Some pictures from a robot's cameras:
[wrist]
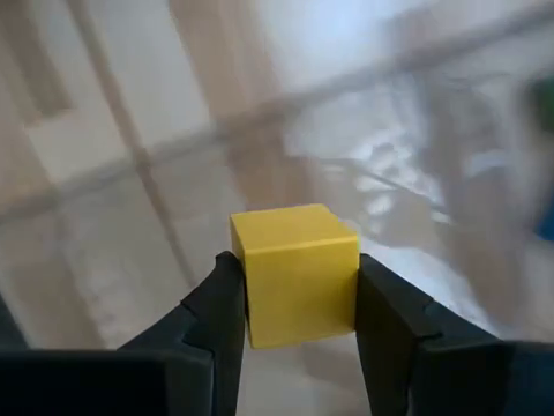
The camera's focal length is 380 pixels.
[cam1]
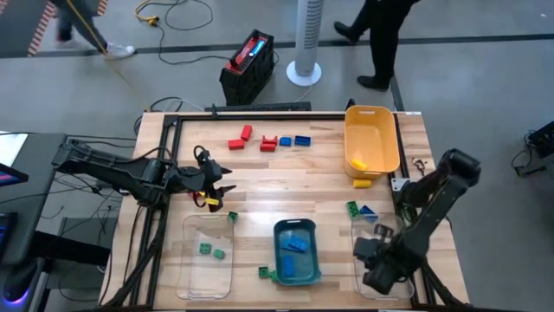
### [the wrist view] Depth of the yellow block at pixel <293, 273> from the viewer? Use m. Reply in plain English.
The z-distance from the camera to the yellow block at pixel <293, 273> is 0.090 meters.

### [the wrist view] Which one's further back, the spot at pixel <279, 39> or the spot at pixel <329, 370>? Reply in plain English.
Of the pair the spot at pixel <279, 39> and the spot at pixel <329, 370>, the one farther out is the spot at pixel <329, 370>.

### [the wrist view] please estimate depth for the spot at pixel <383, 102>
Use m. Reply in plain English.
The z-distance from the camera to the spot at pixel <383, 102> is 0.180 meters.

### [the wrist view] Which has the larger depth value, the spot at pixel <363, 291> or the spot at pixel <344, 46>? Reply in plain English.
Checking the spot at pixel <363, 291> against the spot at pixel <344, 46>, the farther from the camera turns out to be the spot at pixel <344, 46>.

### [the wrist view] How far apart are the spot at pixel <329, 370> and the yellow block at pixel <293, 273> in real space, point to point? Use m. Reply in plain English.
Taking depth into account, the spot at pixel <329, 370> and the yellow block at pixel <293, 273> are 0.146 meters apart.

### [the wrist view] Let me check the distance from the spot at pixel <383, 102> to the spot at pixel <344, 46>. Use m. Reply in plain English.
As the crow flies, the spot at pixel <383, 102> to the spot at pixel <344, 46> is 0.032 meters.

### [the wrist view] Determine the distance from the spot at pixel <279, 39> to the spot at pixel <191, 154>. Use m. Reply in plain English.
The segment joining the spot at pixel <279, 39> and the spot at pixel <191, 154> has a length of 0.066 meters.

